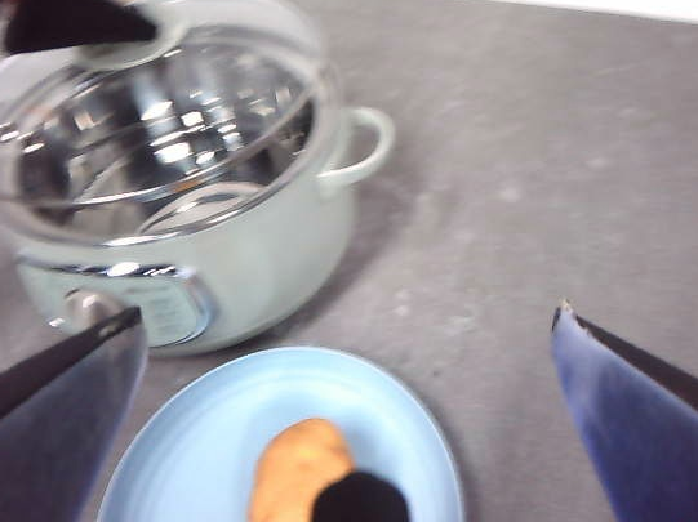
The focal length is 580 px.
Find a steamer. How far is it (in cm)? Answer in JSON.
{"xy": [265, 244], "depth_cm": 35.2}
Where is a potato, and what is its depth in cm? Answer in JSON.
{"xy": [299, 468], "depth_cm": 29.9}
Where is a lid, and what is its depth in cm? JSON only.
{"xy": [161, 111], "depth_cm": 48.1}
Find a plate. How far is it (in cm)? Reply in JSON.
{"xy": [205, 432], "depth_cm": 37.0}
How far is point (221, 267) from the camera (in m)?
0.343
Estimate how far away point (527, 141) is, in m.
0.548
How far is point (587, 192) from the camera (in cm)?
49.5
